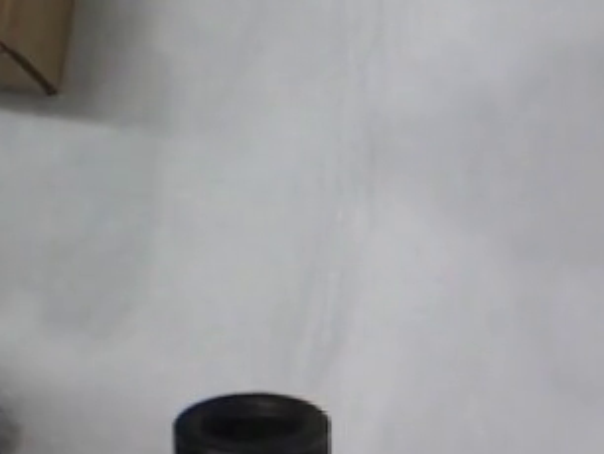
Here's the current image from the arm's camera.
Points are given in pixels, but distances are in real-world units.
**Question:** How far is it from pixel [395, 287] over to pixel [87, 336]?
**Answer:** about 93 mm

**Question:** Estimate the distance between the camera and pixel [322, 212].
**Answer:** about 289 mm

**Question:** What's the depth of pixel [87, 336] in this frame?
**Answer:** about 286 mm

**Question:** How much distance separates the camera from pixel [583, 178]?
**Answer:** about 291 mm

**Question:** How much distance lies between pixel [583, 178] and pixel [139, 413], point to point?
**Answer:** about 148 mm

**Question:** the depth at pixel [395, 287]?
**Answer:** about 288 mm

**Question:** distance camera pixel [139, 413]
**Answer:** about 284 mm

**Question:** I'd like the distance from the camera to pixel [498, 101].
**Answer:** about 292 mm

